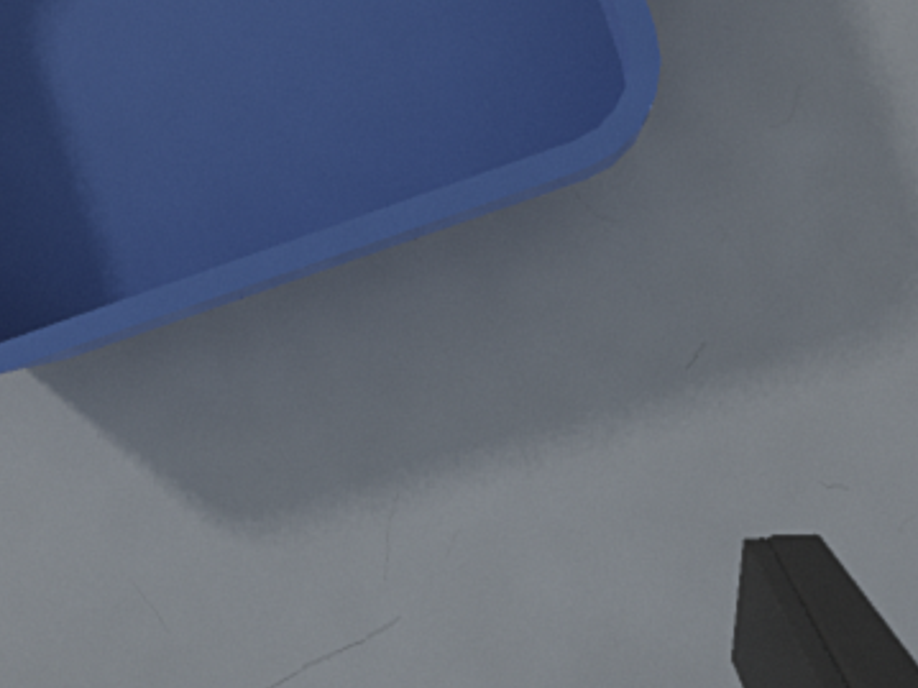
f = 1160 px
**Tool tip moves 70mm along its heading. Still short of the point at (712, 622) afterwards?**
Yes.

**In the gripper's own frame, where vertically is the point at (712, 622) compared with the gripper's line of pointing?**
Down: 89mm.

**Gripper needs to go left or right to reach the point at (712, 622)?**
Right.

